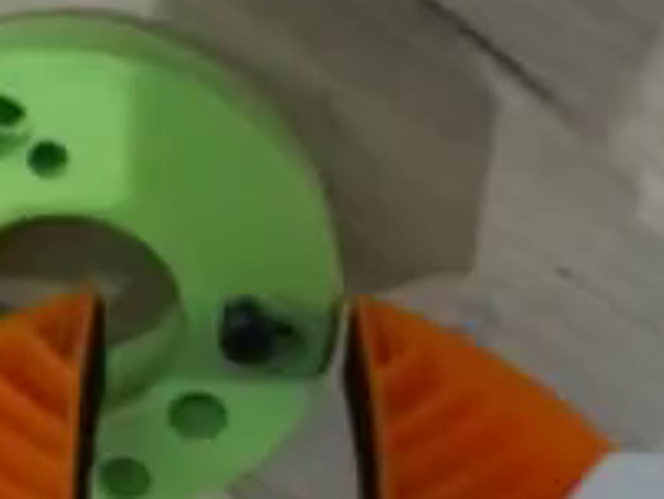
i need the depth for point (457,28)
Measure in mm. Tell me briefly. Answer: Depth: 192 millimetres.
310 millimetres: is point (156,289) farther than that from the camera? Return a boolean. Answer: false
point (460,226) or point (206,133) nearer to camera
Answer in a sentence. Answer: It looks like point (206,133) is nearer.
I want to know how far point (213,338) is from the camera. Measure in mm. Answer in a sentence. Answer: Its depth is about 194 millimetres.
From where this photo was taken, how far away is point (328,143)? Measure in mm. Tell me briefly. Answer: Depth: 200 millimetres.
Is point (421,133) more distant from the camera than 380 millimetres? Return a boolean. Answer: false
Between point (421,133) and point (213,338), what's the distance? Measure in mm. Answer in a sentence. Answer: That's roughly 48 millimetres.
